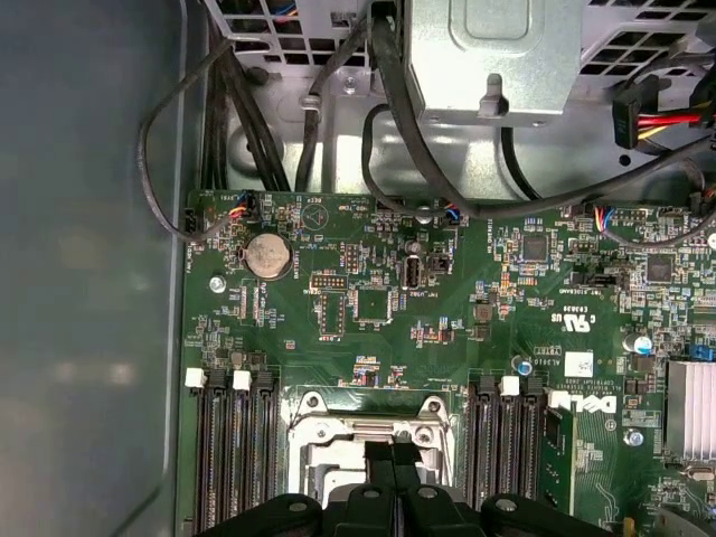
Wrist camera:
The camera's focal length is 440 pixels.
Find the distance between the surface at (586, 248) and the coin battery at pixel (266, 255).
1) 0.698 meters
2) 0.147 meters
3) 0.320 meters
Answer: 2)
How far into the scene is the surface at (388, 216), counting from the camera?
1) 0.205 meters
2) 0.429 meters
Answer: 1)
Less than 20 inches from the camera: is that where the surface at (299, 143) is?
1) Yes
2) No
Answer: 1)
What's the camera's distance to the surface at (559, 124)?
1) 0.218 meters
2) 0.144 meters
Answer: 1)
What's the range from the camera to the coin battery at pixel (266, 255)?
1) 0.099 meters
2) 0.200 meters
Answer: 2)
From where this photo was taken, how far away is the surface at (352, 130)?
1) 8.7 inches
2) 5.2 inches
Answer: 1)
